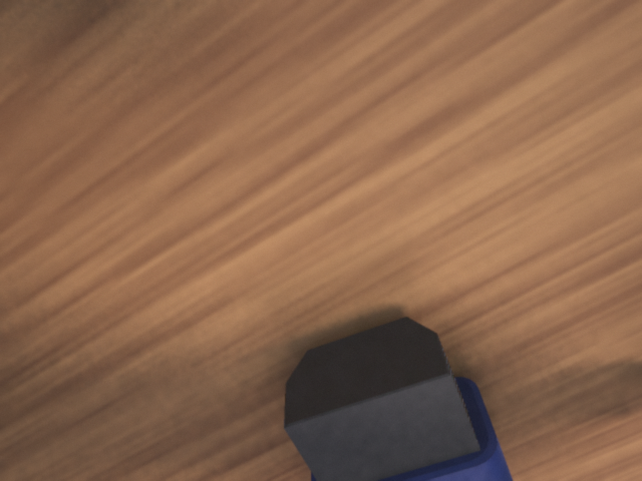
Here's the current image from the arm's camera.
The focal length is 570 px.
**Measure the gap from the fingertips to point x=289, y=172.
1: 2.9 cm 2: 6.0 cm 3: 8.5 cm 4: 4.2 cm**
4

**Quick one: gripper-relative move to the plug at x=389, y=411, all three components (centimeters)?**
0.9 cm right; 1.3 cm up; 0.6 cm back.

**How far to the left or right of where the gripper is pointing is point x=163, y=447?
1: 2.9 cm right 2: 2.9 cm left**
2

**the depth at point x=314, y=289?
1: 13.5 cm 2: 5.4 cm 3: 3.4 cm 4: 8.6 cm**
4

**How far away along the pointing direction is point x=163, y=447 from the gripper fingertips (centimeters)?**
0.9 cm.

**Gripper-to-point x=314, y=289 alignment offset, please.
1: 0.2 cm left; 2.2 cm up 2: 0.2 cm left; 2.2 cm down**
1

